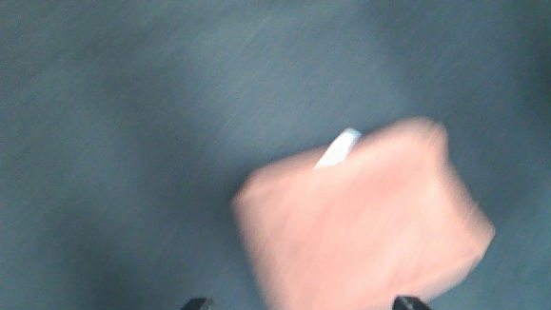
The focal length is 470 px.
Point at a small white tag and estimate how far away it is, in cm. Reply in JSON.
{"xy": [341, 146], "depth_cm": 38.7}
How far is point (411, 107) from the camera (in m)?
0.411
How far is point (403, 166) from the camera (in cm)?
40.0
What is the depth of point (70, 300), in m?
0.317
